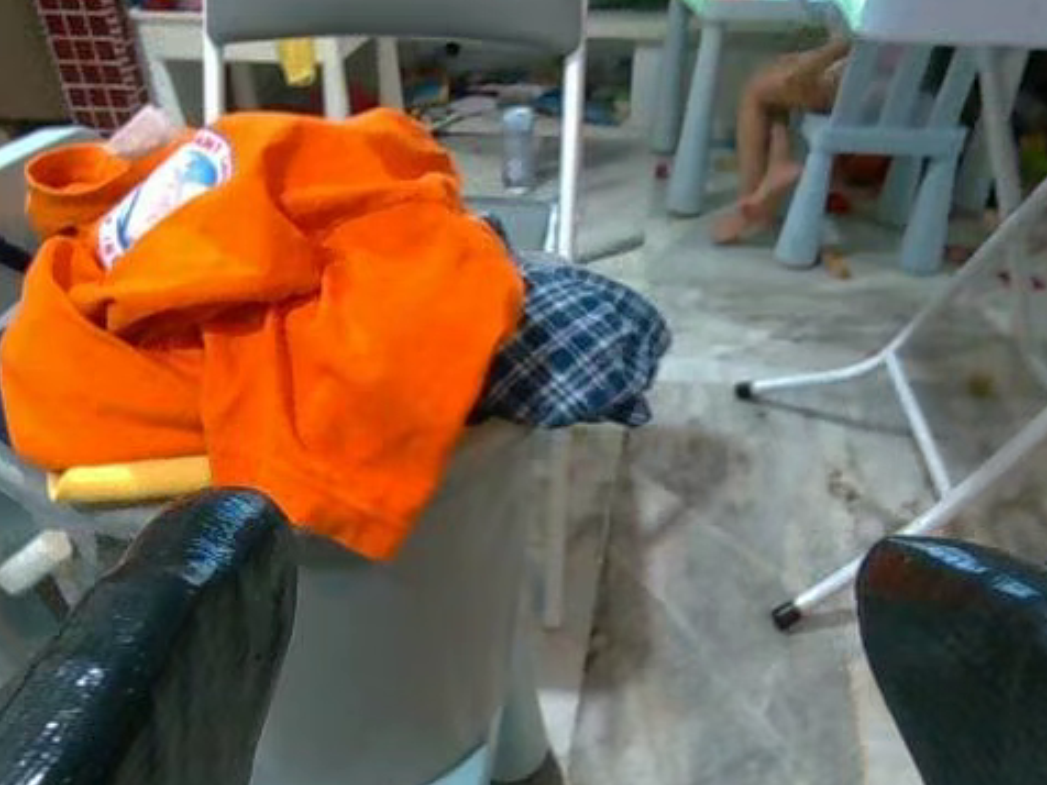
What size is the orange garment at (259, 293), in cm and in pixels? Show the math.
True size: about 16.1 cm
Opposite edges: (211, 474), (307, 118)
Apparent size = sqrt((307 - 211)^2 + (474 - 118)^2) = 369 px
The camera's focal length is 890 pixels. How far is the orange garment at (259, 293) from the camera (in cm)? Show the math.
Distance from the camera = focal length * true size / apparent size = 890 * 16.1 / 369 = 38.8 cm
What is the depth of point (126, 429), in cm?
37.4
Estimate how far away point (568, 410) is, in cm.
41.8
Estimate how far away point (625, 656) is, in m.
1.092
